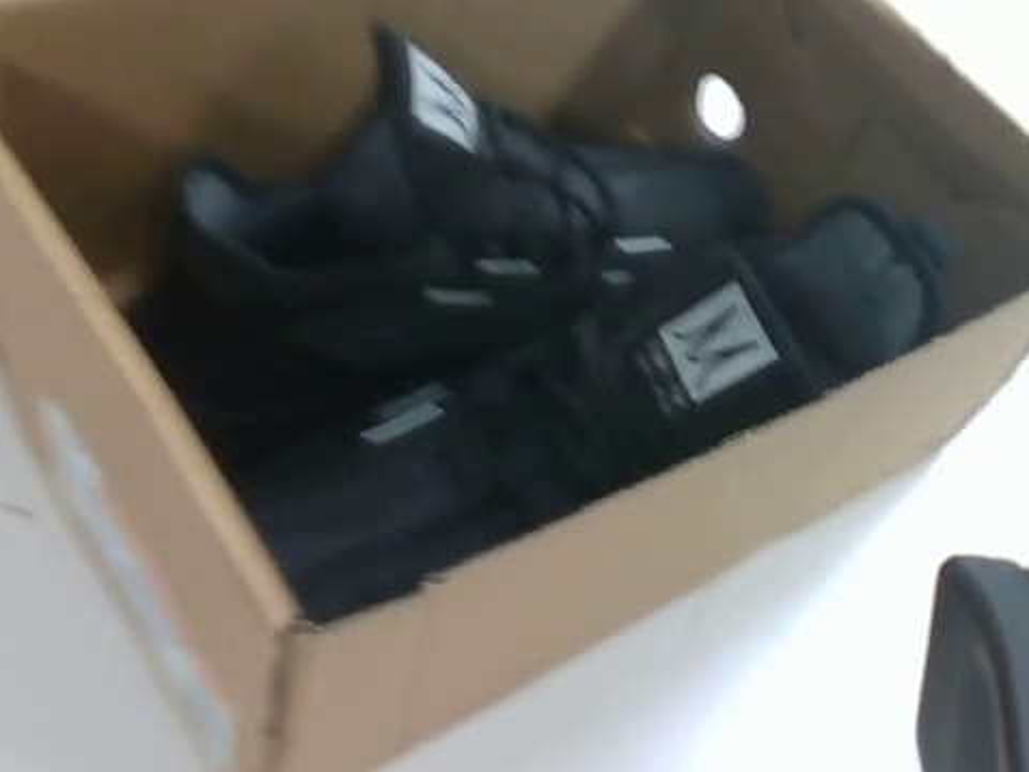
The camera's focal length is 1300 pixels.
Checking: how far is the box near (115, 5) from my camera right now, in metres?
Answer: approximately 0.389 m
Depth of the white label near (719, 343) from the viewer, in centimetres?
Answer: approximately 39.0 cm
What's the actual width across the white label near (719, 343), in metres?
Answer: approximately 0.029 m
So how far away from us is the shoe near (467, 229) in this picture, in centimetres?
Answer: approximately 42.2 cm
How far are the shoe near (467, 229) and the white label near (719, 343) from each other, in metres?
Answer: approximately 0.092 m
